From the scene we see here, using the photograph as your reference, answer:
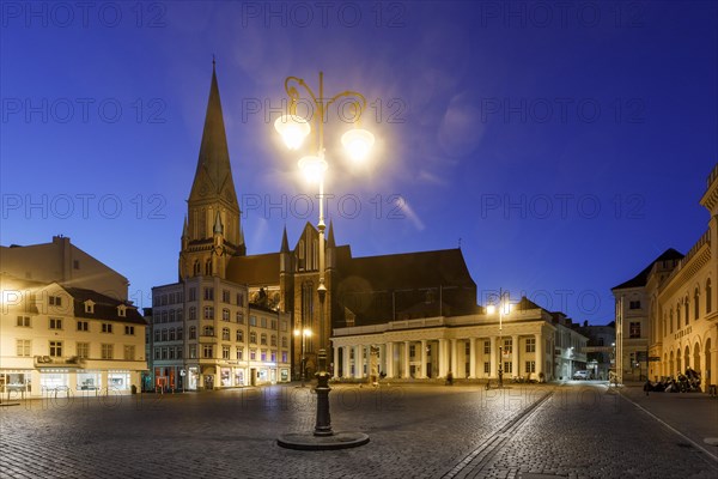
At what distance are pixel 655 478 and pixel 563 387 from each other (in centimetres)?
4982

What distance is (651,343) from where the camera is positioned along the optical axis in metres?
73.2

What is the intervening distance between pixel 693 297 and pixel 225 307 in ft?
174

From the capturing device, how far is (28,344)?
147ft

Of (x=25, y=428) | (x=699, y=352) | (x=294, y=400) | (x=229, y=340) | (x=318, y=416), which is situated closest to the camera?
(x=318, y=416)

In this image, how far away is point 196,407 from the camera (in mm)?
29609

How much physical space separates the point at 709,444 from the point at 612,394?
91.8 feet

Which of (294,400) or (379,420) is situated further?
(294,400)

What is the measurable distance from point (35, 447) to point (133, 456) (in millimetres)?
3196

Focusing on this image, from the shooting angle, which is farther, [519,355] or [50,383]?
[519,355]

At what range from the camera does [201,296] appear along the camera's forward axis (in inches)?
2867

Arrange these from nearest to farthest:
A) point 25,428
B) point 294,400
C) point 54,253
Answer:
point 25,428, point 294,400, point 54,253

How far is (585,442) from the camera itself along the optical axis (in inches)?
566

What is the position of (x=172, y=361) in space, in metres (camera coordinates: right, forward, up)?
(-23.88, 74.06, -15.59)

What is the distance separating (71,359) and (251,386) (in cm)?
3180

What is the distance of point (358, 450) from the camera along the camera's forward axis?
13.1 meters

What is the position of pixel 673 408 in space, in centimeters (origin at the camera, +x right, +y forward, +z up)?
(1342, 2466, -723)

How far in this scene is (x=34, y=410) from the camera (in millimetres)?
27844

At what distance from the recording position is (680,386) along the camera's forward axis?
40219mm

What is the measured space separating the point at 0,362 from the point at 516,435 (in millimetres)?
40893

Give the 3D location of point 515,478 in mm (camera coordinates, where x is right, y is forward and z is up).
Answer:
(2723, 10062, -4163)

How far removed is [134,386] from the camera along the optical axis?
2127 inches

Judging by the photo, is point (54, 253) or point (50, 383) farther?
point (54, 253)
